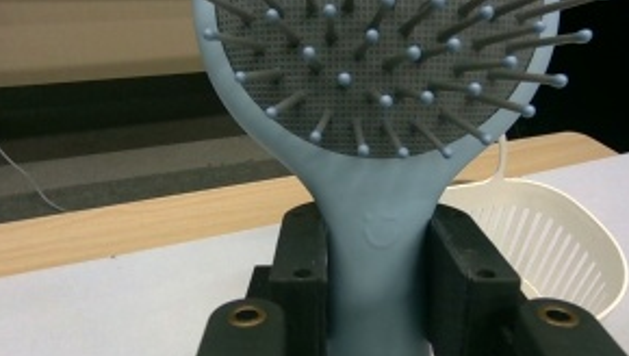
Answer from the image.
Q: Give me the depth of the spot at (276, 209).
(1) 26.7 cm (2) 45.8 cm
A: 2
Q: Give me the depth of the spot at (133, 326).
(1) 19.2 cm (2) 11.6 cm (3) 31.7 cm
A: 3
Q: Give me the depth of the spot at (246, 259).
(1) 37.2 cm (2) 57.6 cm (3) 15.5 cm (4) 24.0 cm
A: 1
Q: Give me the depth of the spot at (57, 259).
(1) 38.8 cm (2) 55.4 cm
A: 1
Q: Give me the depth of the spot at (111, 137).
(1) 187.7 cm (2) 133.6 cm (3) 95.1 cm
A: 1
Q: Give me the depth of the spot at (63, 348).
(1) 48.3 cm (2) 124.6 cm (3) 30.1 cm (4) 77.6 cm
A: 3
